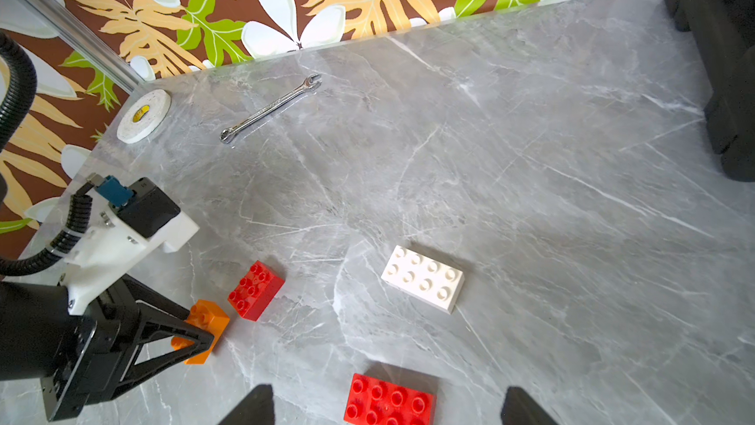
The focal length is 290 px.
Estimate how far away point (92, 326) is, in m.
0.187
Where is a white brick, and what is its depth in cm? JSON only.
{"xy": [421, 279], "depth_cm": 24.6}
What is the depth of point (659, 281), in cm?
21.1
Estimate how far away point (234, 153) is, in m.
0.438
